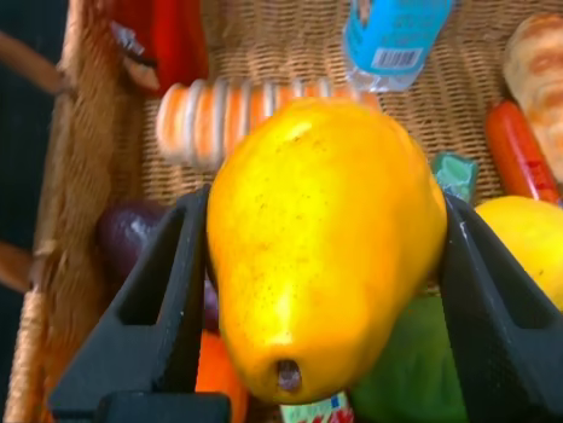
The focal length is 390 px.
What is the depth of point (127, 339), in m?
0.080
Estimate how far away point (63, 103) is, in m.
0.207
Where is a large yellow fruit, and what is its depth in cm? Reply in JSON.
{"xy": [325, 216], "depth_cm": 8.6}
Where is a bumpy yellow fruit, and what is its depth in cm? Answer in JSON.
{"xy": [549, 237], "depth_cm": 18.9}
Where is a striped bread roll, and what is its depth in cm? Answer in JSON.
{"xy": [559, 53], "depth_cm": 25.4}
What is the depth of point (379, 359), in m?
0.173
